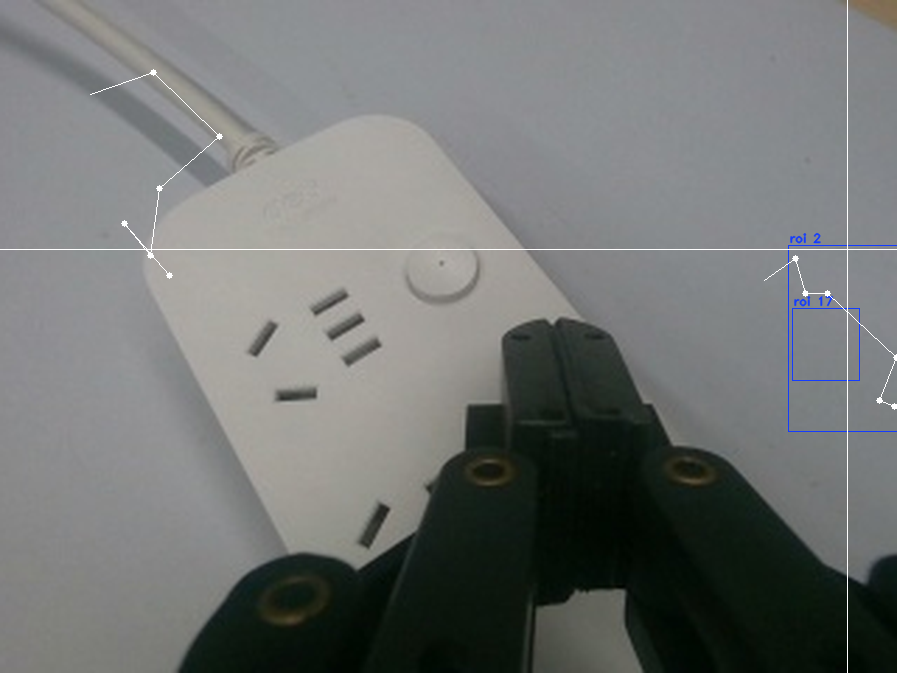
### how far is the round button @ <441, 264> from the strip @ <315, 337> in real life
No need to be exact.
around 3cm

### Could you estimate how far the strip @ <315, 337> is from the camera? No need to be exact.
around 12cm

